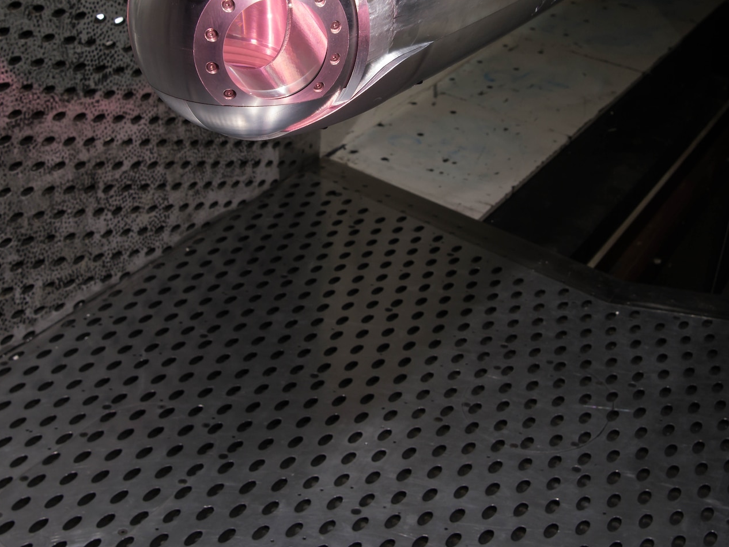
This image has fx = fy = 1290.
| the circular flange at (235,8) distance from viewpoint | 3.0 ft |
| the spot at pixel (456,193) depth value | 6.6 ft |
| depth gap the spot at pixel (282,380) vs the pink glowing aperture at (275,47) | 1.6 ft |
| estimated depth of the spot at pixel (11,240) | 4.8 ft |
